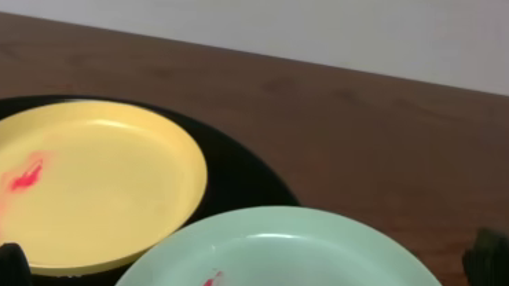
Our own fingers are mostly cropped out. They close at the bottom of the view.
1. How much further along its pointing direction must the tool tip go to reach the level of the yellow plate @ 76,183?
approx. 21.3 cm
2. left shift needed to align gripper with the yellow plate @ 76,183?
yes
